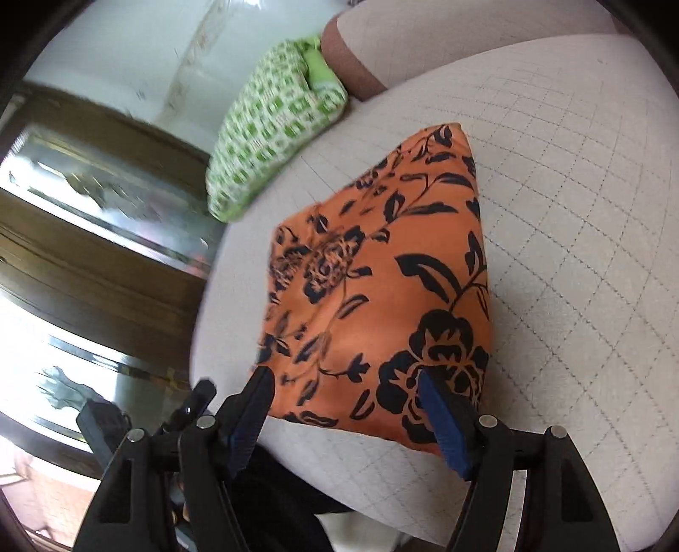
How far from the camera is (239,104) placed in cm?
50.0

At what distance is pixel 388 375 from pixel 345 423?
0.04 m

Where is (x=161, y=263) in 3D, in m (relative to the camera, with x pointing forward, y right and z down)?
(0.913, -0.775, -0.149)

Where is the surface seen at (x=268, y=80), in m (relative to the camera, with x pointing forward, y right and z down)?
(0.429, -0.173, -0.507)

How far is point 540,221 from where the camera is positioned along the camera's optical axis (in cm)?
14.3

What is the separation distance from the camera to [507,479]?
0.147 feet

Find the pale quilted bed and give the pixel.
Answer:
[573, 212]

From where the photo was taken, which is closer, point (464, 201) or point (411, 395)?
point (411, 395)

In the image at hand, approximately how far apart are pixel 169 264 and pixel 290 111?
0.85 m

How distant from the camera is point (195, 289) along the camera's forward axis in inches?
40.19

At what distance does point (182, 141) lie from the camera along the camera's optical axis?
0.94 metres

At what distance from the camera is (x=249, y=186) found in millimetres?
609

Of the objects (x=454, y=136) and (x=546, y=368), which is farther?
(x=454, y=136)

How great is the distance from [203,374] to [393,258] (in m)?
0.57

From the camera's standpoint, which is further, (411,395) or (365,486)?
(365,486)

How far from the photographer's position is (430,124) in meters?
0.27

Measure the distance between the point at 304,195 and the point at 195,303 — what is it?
837 millimetres

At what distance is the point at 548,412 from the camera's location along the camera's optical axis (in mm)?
105
